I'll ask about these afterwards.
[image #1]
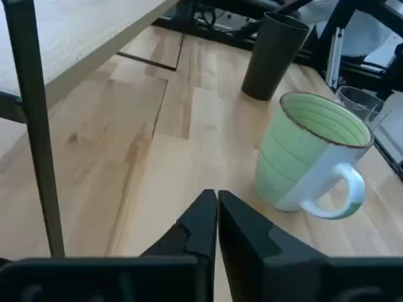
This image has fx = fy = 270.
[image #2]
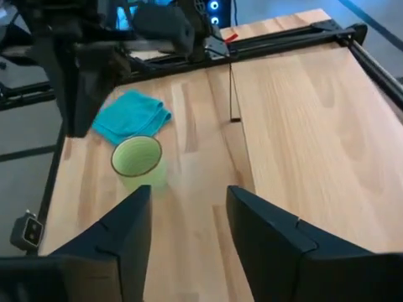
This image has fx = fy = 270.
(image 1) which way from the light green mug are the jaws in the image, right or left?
Left
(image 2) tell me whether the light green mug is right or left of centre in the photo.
Left
